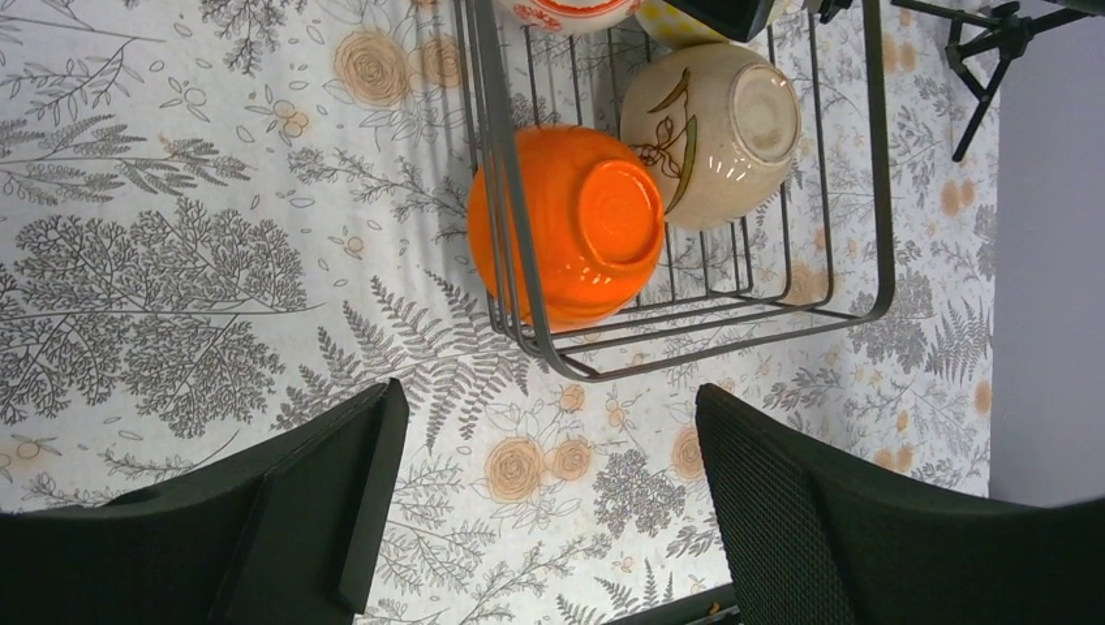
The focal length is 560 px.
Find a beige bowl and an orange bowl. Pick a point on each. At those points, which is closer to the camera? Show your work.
Beige bowl: pixel (712, 120), depth ≈ 30.8 cm
Orange bowl: pixel (592, 195), depth ≈ 27.0 cm
Depths: 27.0 < 30.8
Closer to the camera: orange bowl
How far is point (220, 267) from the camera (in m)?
0.26
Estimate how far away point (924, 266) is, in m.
0.58
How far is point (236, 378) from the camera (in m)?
0.26
